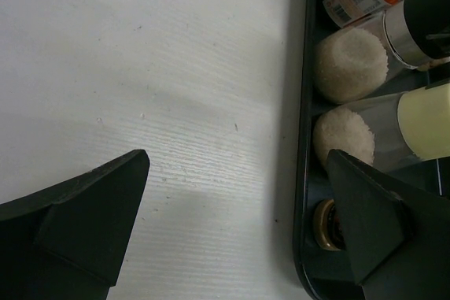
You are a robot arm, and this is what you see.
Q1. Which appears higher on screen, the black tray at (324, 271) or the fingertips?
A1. The fingertips

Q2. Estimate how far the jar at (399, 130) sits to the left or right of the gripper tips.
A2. 10.4 centimetres to the right

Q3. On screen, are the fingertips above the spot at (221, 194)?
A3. Yes

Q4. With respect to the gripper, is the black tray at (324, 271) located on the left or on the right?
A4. Right

